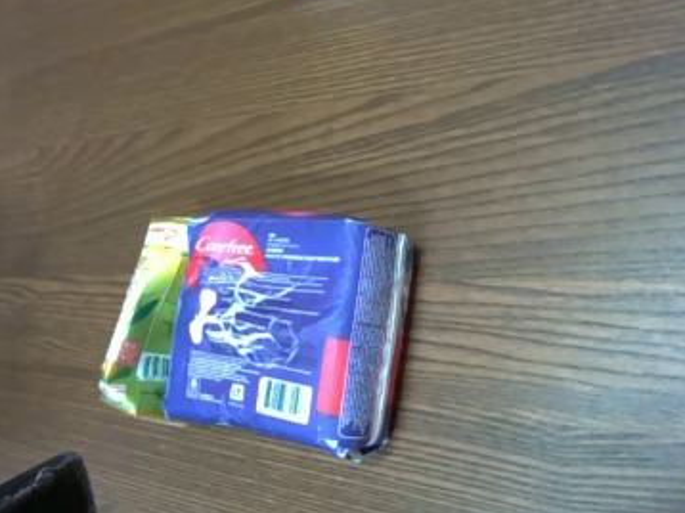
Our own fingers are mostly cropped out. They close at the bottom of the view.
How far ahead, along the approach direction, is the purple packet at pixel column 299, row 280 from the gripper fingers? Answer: 0.223 metres
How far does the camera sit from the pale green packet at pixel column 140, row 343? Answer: 0.379 metres
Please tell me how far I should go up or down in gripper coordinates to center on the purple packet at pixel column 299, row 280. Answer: 0.074 metres down
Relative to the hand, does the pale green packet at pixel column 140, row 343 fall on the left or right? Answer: Left
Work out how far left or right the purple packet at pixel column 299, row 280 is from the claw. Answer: 0.049 metres left
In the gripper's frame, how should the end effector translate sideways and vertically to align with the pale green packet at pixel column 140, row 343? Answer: 0.153 metres left / 0.132 metres down
